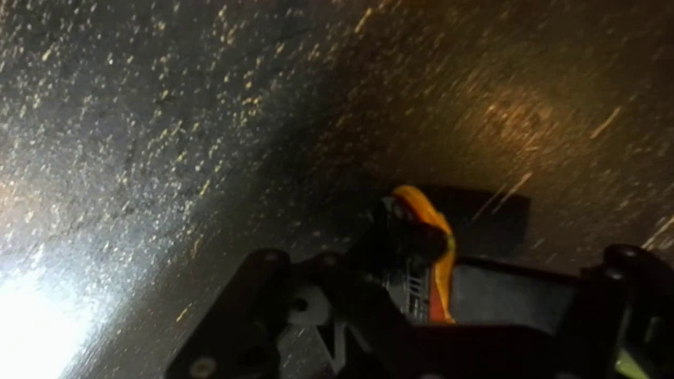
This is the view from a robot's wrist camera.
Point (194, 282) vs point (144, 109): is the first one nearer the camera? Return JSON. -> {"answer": false}
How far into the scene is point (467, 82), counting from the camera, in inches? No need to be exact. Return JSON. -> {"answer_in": 6}
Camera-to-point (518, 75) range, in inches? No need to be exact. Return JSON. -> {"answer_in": 6}
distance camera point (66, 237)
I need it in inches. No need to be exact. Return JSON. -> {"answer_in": 6}
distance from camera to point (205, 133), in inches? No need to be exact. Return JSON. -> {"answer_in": 6}
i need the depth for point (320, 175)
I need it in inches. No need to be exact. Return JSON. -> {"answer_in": 6}
